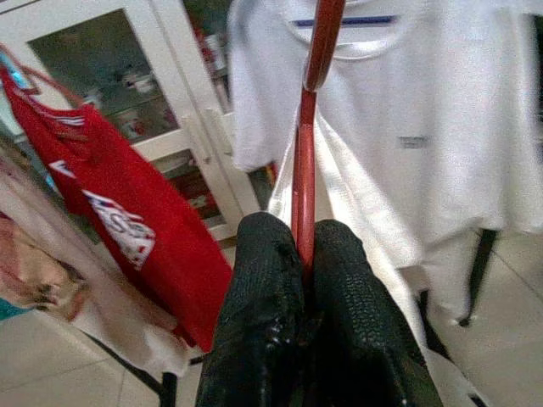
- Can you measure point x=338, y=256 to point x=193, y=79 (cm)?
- 81.3 cm
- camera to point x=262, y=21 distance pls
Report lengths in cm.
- 41.2 cm
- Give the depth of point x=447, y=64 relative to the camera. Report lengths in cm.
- 31.8 cm
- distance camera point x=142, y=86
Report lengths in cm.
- 86.0 cm
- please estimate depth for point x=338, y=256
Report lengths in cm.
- 7.6 cm
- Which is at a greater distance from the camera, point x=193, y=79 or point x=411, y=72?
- point x=193, y=79
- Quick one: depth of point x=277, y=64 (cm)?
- 44.0 cm
